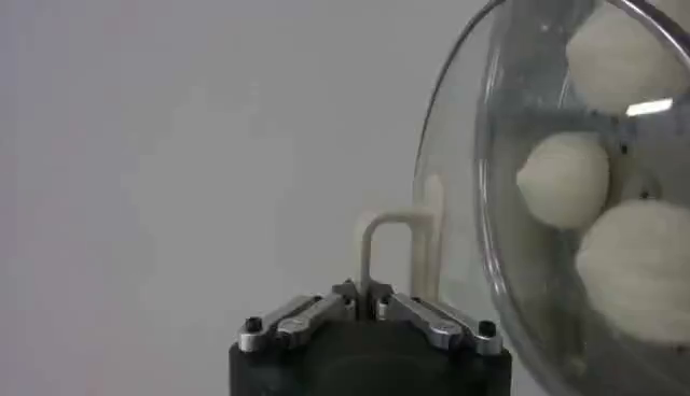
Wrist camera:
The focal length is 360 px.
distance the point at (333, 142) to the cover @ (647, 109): 36.6 centimeters
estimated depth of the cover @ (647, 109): 21.1 centimeters
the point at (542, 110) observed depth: 30.2 centimeters
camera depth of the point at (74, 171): 51.9 centimeters
